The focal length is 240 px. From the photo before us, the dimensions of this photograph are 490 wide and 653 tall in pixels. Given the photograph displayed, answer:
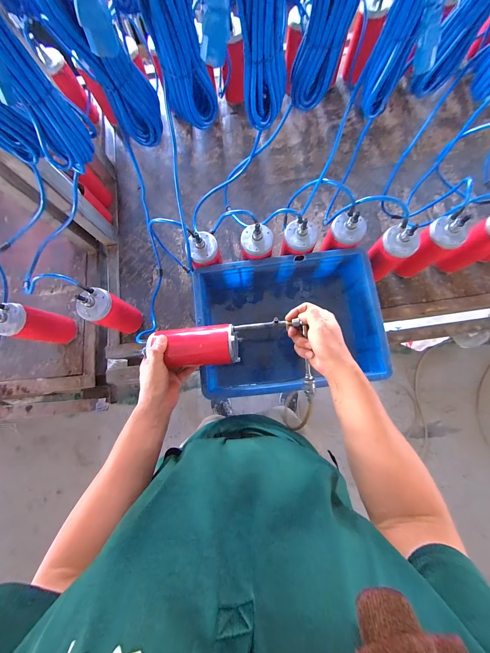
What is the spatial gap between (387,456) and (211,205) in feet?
2.48

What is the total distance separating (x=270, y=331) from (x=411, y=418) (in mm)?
1175

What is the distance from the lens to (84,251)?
721 mm

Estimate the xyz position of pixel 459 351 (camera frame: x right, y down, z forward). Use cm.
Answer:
(121.4, 14.3, 132.9)

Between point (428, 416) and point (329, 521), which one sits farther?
point (428, 416)

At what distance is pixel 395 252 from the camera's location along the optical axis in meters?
0.51

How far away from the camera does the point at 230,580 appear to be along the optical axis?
0.18 meters

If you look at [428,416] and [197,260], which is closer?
[197,260]

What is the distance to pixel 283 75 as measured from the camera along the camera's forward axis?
1.111ft

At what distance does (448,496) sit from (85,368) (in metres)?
1.98

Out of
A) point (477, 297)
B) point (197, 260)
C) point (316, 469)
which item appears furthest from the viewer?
point (477, 297)

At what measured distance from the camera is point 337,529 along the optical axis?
0.741 ft

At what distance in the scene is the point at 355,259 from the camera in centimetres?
56.8

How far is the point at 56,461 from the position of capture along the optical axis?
1433mm

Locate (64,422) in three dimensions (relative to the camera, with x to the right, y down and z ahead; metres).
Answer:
(-1.115, 0.590, 1.449)

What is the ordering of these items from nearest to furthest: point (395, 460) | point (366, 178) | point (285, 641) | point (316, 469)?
point (285, 641)
point (395, 460)
point (316, 469)
point (366, 178)

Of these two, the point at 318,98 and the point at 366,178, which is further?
the point at 366,178

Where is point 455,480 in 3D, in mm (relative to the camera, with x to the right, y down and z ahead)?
(1211, 887, 1352)

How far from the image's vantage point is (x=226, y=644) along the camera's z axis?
14.7 centimetres

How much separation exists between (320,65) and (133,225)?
0.61 m

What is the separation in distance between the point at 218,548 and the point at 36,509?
1.85 meters

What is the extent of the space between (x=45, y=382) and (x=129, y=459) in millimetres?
483

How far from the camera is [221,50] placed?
0.22 meters
